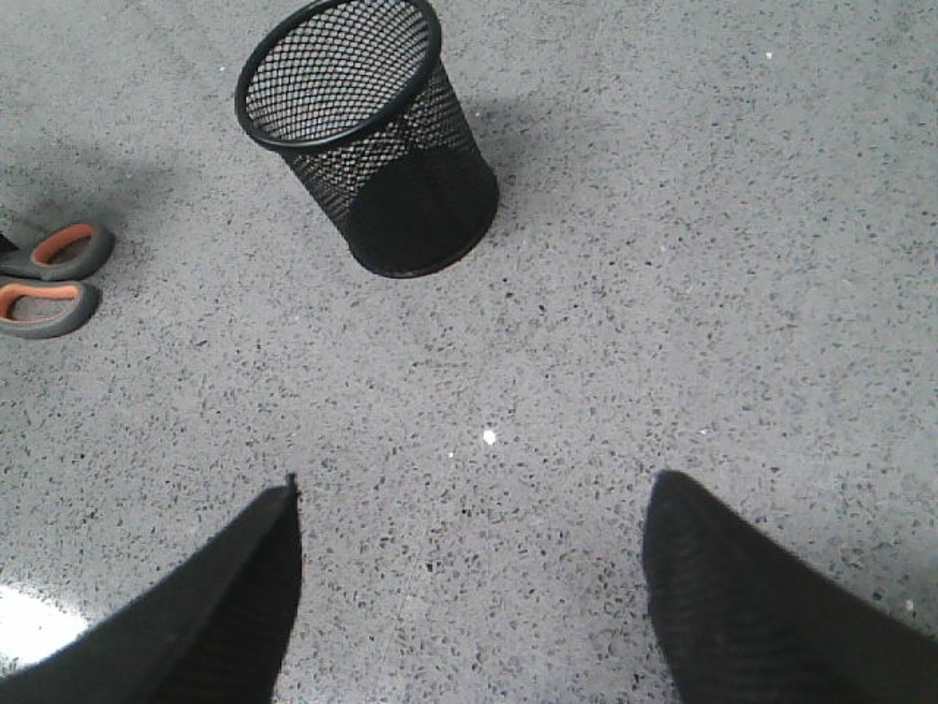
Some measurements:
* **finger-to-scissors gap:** 40.4 cm
